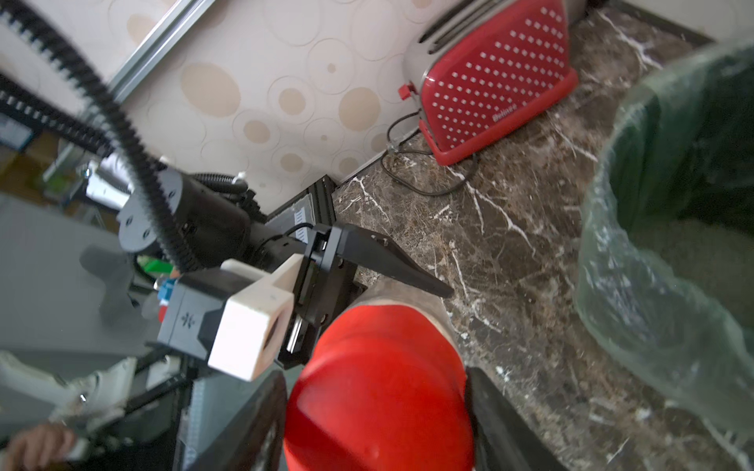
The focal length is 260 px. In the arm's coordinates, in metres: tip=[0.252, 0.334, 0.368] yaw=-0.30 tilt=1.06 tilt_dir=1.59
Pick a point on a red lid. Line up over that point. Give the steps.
Red lid: pixel (379, 387)
Spot straight below the gripper: (377, 384)
Gap right in the picture ≈ 0.008 m
Gap up in the picture ≈ -0.001 m
Picture right, in the arm's axes = (cos(yaw), sin(yaw)) = (cos(-0.30), sin(-0.30)) = (0.955, -0.296)
Picture up, in the arm's axes = (-sin(yaw), cos(yaw)) = (0.296, 0.955)
Move = gap right × picture right + gap up × picture up = 0.008 × (0.955, -0.296) + (-0.001) × (0.296, 0.955) = (0.007, -0.003) m
Goal = tip + move = (0.252, 0.334) + (0.007, -0.003) = (0.259, 0.331) m
Distance to move = √(0.007² + (-0.003)²) = 0.008 m
Lined up to begin with (within 0.02 m)? 0.008 < 0.02, so yes
